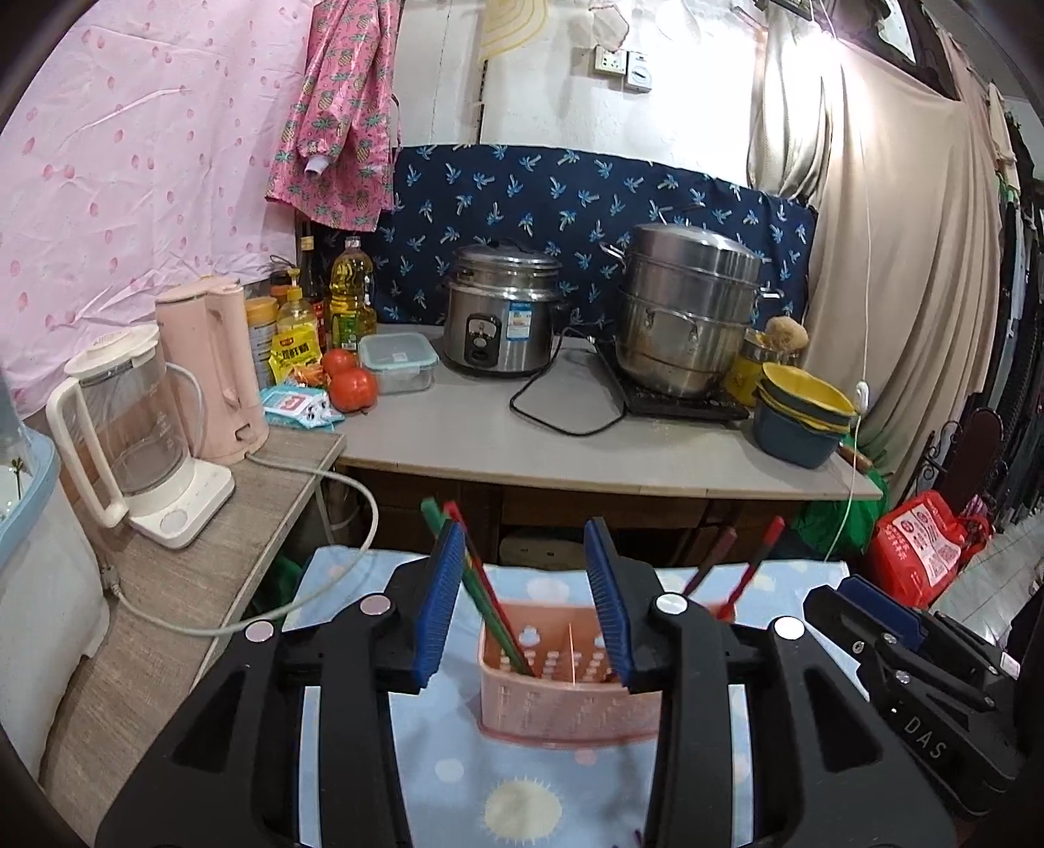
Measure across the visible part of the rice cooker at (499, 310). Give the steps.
Real span ≈ 23.0 cm
Edges: (446, 306), (556, 315)
Apparent span = sqrt((556 - 446)^2 + (315 - 306)^2) = 110 px
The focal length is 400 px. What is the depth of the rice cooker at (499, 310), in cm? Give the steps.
Depth = focal length * real span / apparent span = 400 * 23.0 / 110 = 83.6 cm
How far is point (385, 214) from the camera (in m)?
0.93
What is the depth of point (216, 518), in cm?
36.8
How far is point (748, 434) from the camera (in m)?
0.76
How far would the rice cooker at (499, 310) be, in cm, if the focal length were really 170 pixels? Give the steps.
Depth = focal length * real span / apparent span = 170 * 23.0 / 110 = 35.5 cm
